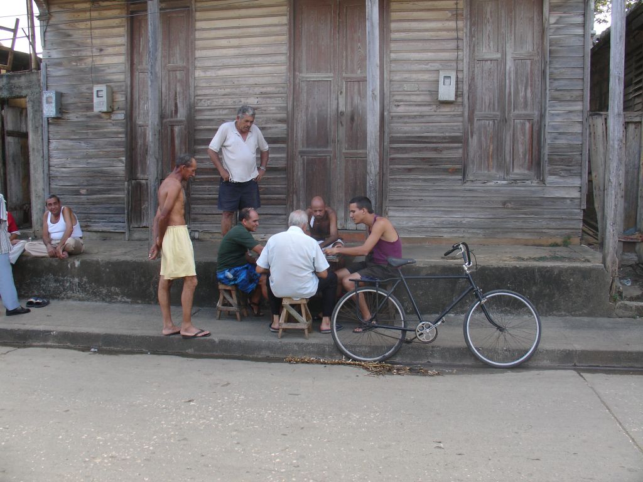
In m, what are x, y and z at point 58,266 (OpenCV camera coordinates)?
(-3.33, 0.32, 7.50)

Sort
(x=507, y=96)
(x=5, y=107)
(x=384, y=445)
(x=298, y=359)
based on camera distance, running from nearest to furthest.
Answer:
(x=384, y=445), (x=298, y=359), (x=507, y=96), (x=5, y=107)

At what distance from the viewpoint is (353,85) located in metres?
8.26

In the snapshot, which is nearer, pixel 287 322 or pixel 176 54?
pixel 287 322

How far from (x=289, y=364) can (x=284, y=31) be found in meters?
4.90

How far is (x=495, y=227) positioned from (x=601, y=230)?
1.30 m

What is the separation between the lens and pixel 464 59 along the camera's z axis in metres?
7.93

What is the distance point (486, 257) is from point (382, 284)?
164 cm

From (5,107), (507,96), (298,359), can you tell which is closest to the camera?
(298,359)

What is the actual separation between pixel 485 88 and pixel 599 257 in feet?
8.86

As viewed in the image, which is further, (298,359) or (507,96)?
(507,96)

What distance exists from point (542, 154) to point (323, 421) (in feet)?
17.7

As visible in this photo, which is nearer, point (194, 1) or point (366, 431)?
point (366, 431)

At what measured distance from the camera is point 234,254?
6.33 metres

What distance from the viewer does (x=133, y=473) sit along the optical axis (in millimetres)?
3371

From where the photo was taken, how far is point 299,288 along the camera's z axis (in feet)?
18.9

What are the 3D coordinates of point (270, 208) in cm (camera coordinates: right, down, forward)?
(-72, -47, 849)

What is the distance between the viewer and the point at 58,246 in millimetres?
7438

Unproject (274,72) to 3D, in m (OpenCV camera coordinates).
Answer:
(-0.66, -2.37, 8.34)

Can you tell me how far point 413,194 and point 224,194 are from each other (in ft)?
8.58

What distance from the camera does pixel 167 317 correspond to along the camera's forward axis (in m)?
6.05

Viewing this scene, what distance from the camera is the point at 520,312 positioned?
17.4 ft

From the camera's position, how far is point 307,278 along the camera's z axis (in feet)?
18.9
